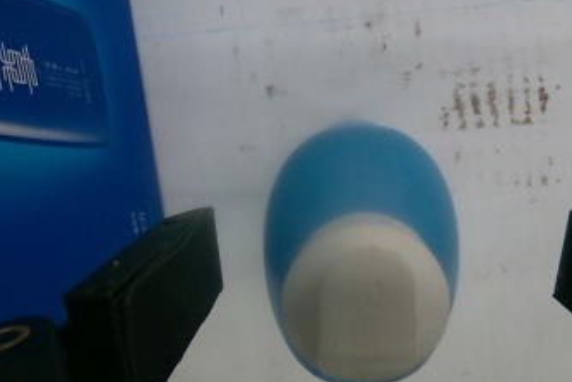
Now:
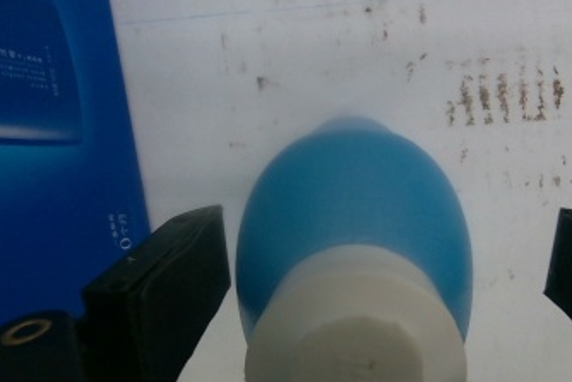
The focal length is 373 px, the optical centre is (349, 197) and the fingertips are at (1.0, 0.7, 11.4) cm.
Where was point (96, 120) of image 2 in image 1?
[120, 125]
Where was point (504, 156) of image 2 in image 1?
[495, 158]
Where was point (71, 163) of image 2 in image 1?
[97, 164]
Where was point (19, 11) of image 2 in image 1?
[61, 28]
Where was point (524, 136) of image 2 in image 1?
[513, 138]
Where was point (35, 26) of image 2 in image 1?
[72, 42]
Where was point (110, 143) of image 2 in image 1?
[132, 146]
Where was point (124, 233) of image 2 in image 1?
[143, 230]
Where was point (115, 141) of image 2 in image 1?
[136, 145]
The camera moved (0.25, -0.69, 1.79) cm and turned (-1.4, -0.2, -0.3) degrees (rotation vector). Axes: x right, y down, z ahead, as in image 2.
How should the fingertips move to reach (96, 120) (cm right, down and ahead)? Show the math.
Match in image 1: (120, 125)
Lens distortion: small
With the camera's turn undone = (120, 125) rotated by (1.4, 0.2, 0.3) degrees = (121, 114)
Shift in x = 121 − 96 = 25 px
Pixels from centre = 121 − 349 = -228 px
Depth = (focal length × move right − pixels from centre × move ahead) ÷ shift = (373 × 0.25 − (-228) × 1.79) ÷ 25 = (93.25 − (-408.12)) ÷ 25 = 501.37 ÷ 25 = 20.1 cm
Right of the camera ≈ -13.8 cm
Down from the camera ≈ -4.2 cm
Offset = (right, down, depth) − fingertips = (-13.8, -4.2, 20.1) − (1.0, 0.7, 11.4) = (-14.8, -4.9, 8.7) cm
Would closing now pinch that exact spot? no
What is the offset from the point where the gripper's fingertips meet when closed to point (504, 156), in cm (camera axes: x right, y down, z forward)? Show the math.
Match in image 1: (495, 158)
Lens distortion: small
With the camera's turn undone = (495, 158) rotated by (1.4, 0.2, 0.3) degrees = (497, 149)
Shift in x = 497 − 504 = -7 px, too small to triangulate
Depth by eye ≈ 23.4 cm
Right of the camera = (x − centre x) × depth ÷ focal length = (504 − 349) × 23.4 ÷ 373 = 9.7 cm
Down from the camera = (y − centre y) × depth ÷ focal length = (156 − 197) × 23.4 ÷ 373 = -2.6 cm
Offset = (right, down, depth) − fingertips = (9.7, -2.6, 23.4) − (1.0, 0.7, 11.4) = (8.7, -3.3, 12.0) cm
Would closing now pinch that exact spot? no
